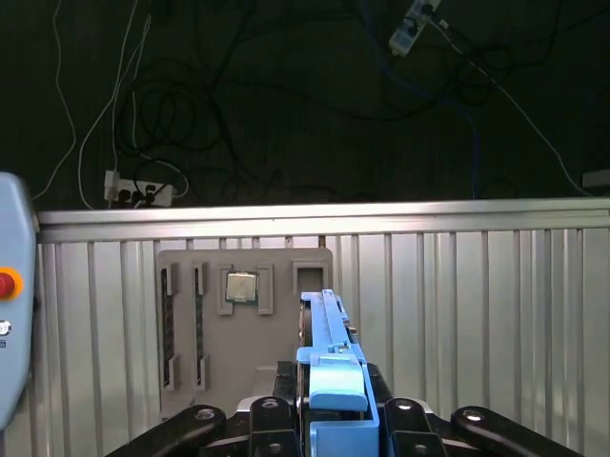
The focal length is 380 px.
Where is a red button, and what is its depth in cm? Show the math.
Pixel: (7, 283)
Edge pixels: (7, 273), (7, 298)
Apparent size = 298 − 273 = 25 px
Actual size ≈ 2.7 cm
Depth = focal length × actual size ÷ apparent size = 380 × 2.7 ÷ 25 = 41.0 cm
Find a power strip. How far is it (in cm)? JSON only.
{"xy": [412, 28], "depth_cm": 127.8}
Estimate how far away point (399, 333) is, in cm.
46.3
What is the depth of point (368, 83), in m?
1.288
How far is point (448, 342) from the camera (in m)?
0.465
